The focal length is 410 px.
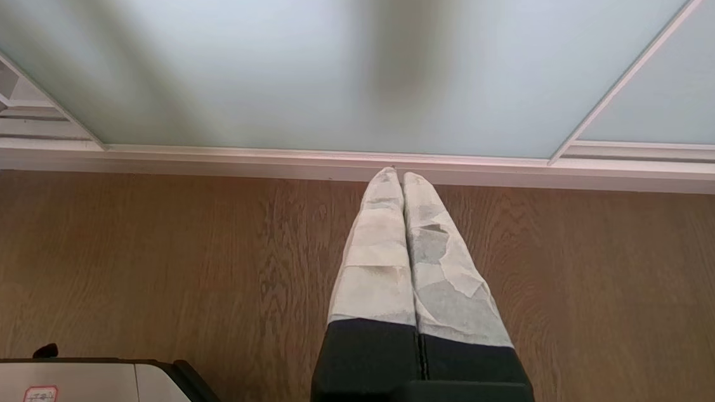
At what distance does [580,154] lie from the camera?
746 millimetres

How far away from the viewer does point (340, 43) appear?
50.9 centimetres

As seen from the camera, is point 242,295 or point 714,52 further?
point 242,295

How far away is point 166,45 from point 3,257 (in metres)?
0.562

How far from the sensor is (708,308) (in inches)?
30.15

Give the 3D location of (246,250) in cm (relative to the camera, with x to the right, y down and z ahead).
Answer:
(-20.7, 9.2, 76.5)

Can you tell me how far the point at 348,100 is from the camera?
0.612 metres

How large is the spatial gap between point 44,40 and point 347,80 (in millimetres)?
388

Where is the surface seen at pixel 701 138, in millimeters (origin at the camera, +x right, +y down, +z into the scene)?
(615, -112, 718)

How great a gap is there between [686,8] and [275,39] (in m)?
0.463

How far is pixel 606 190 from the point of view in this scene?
0.843 m

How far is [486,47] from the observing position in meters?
0.506

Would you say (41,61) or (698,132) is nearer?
(41,61)

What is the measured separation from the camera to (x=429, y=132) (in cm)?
67.9

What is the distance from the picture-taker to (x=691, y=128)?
0.681m

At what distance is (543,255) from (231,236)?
600 mm

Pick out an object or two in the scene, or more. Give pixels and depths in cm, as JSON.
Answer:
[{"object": "door", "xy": [334, 60], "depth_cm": 53.7}]
